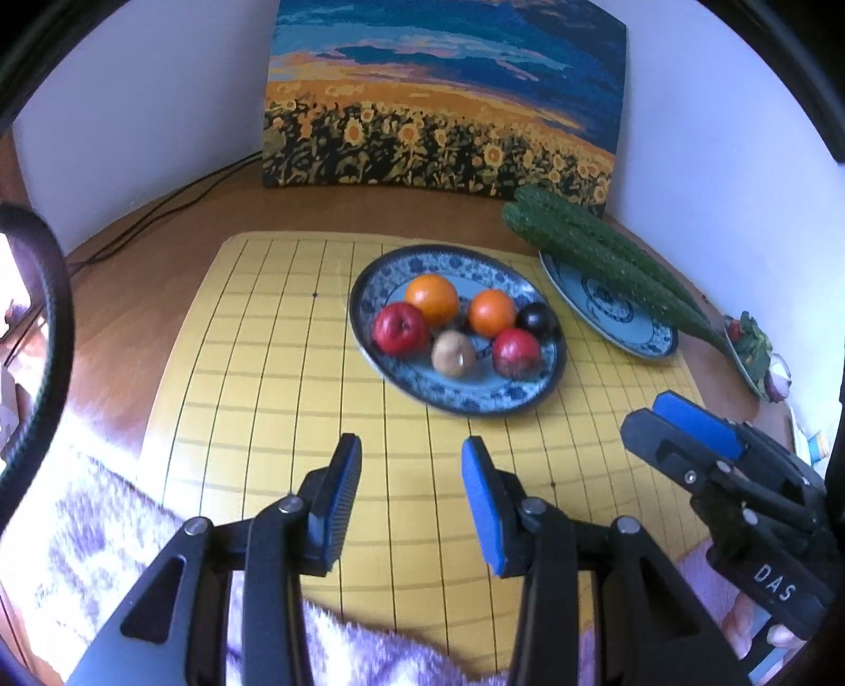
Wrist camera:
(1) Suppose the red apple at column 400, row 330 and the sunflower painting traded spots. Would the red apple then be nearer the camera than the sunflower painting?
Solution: no
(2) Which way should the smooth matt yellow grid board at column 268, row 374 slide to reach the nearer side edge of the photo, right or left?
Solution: left
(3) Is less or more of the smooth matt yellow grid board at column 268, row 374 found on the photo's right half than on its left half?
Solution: less
